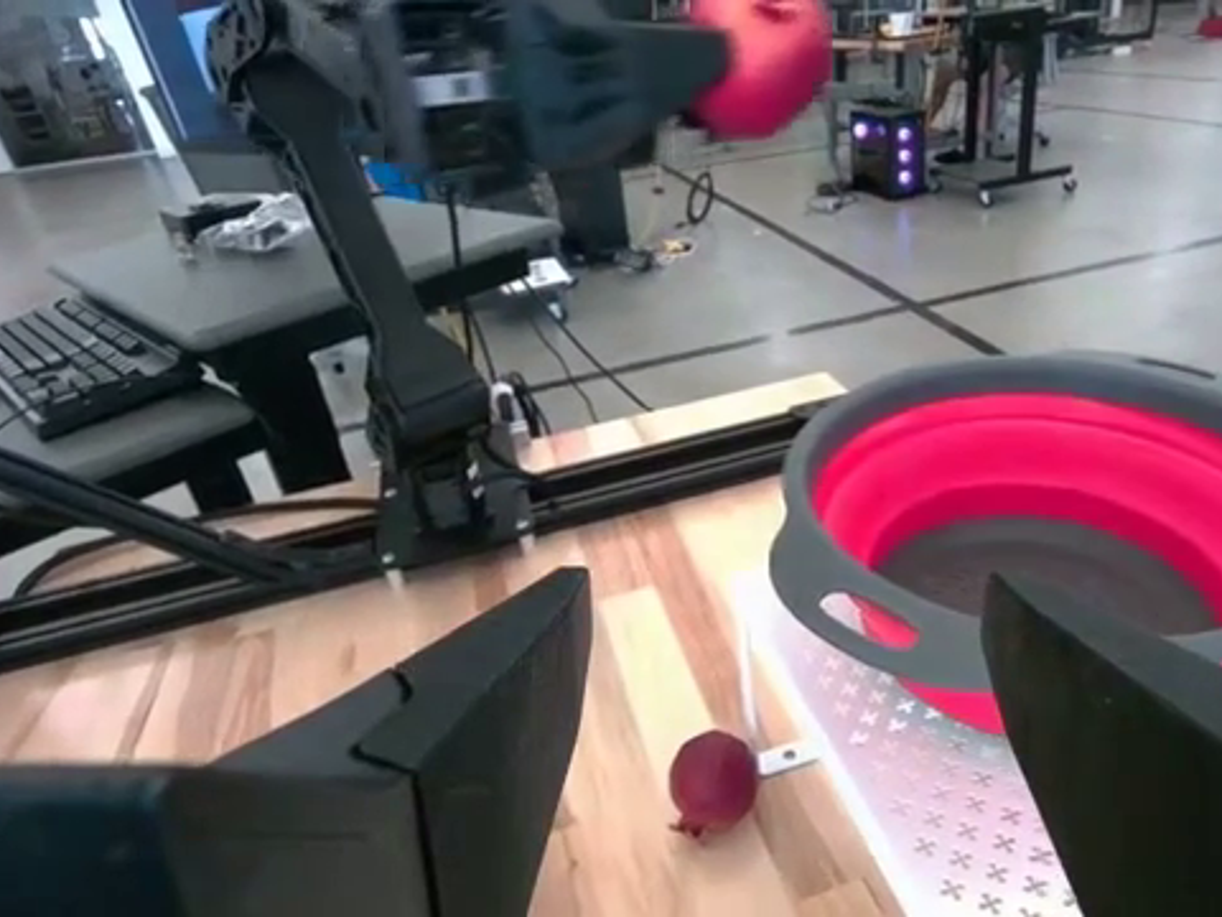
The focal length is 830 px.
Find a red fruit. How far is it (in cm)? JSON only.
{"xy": [714, 767], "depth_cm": 42.5}
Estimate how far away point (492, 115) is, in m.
0.291
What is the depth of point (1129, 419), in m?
0.370
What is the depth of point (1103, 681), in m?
0.078
